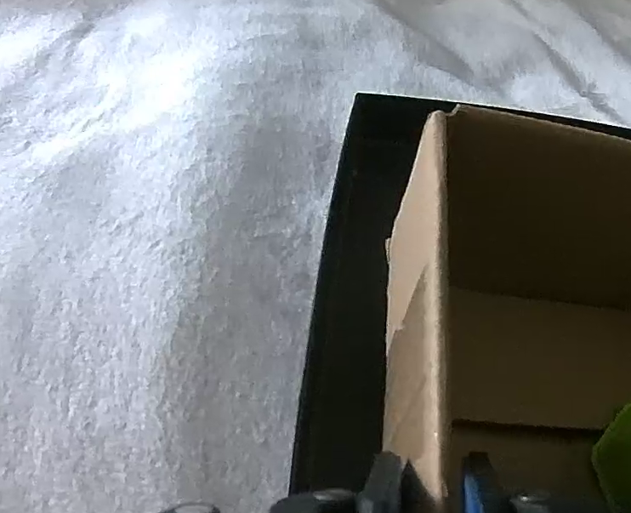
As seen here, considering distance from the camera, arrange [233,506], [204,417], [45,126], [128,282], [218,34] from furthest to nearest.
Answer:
[218,34], [45,126], [128,282], [204,417], [233,506]

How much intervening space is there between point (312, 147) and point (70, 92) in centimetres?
20.6

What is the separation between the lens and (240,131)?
1.239 feet

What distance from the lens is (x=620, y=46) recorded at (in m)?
0.489

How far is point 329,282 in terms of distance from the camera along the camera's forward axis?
0.912 feet

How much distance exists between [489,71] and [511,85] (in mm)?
23

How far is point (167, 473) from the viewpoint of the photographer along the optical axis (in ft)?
0.766

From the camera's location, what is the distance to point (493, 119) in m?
0.207

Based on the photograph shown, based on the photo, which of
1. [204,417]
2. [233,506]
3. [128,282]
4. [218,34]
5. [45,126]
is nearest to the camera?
[233,506]

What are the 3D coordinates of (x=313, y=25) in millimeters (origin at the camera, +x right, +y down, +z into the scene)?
(-7, -183, 483)

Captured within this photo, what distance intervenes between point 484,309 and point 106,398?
0.169 meters

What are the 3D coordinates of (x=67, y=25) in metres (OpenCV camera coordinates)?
(-0.233, -0.211, 0.523)

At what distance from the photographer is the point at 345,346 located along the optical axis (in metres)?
0.261

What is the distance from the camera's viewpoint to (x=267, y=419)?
9.79 inches

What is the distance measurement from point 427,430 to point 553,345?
144 mm

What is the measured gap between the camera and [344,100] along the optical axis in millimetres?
412

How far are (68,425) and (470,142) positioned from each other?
196 millimetres

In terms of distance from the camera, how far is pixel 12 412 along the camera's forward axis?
0.253m

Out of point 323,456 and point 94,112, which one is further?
point 94,112

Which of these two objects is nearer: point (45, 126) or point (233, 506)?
point (233, 506)

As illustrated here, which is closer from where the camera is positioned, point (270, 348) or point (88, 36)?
point (270, 348)

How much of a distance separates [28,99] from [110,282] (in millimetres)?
227

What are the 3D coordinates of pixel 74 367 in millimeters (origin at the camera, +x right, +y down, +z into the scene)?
(-109, 47, 266)
